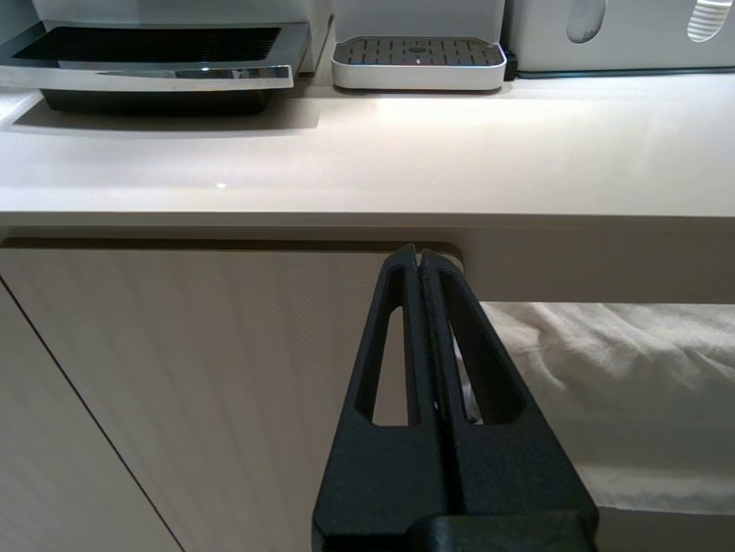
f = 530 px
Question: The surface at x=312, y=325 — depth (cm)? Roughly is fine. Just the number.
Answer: 49

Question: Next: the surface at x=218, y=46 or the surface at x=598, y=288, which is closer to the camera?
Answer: surface at x=598, y=288

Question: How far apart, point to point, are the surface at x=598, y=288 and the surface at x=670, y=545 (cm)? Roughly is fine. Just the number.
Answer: 62

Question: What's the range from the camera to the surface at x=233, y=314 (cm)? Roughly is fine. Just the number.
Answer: 48

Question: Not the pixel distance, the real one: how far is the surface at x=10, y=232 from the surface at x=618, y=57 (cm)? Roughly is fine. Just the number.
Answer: 65

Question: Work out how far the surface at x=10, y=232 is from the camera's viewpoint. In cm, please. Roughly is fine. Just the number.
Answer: 44

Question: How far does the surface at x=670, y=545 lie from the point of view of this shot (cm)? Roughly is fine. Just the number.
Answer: 82

